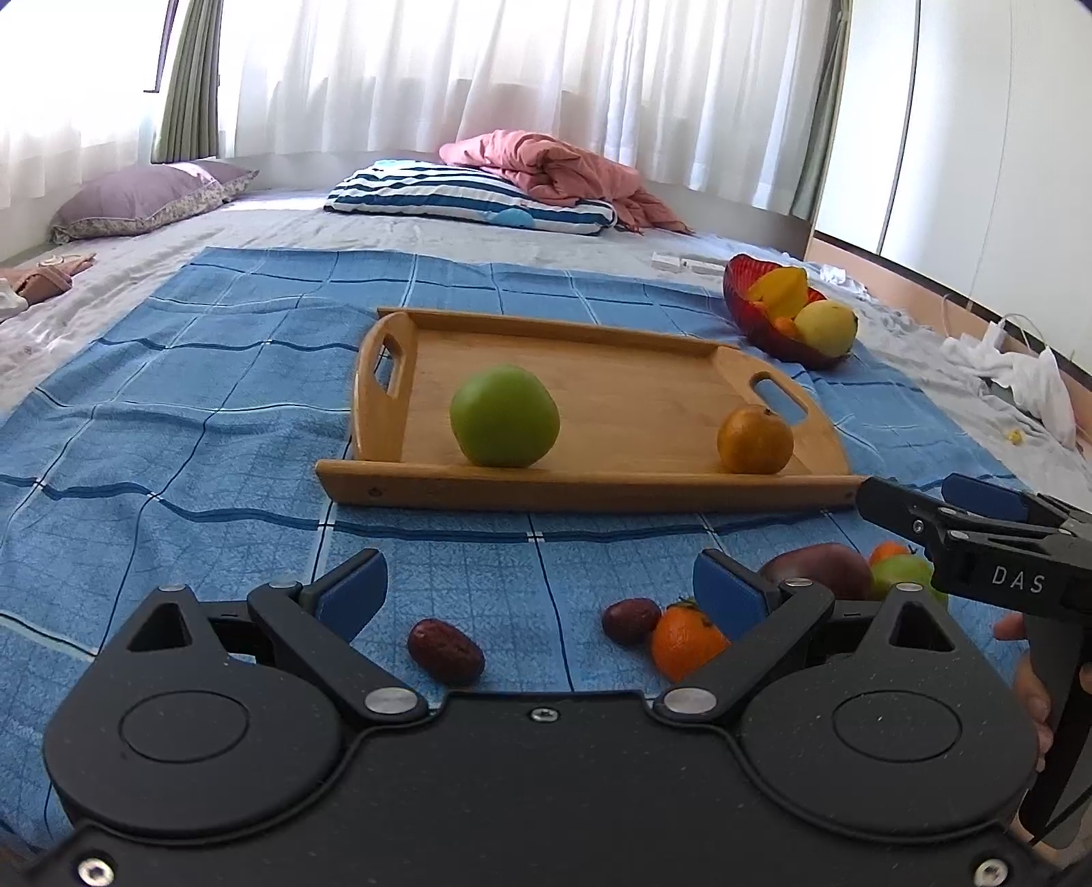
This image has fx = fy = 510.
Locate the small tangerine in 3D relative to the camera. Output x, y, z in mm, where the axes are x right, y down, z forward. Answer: (56, 86, 188)
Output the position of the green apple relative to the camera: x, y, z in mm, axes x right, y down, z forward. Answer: (-21, -8, 266)
